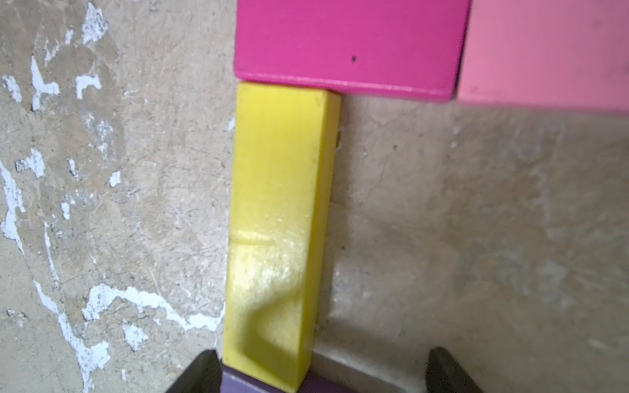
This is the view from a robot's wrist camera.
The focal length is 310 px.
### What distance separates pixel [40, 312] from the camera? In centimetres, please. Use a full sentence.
In camera coordinates, pixel [40, 312] has a depth of 17.4 centimetres.

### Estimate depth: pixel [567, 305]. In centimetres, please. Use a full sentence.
Pixel [567, 305] sits 8.2 centimetres from the camera.

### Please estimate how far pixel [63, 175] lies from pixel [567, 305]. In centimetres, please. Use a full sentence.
Pixel [63, 175] and pixel [567, 305] are 20.1 centimetres apart.

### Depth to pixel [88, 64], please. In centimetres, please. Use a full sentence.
Along the camera's viewing axis, pixel [88, 64] is 13.2 centimetres out.

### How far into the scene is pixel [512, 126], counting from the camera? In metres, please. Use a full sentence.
Along the camera's viewing axis, pixel [512, 126] is 0.080 metres out.

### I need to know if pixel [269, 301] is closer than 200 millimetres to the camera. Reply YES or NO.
YES

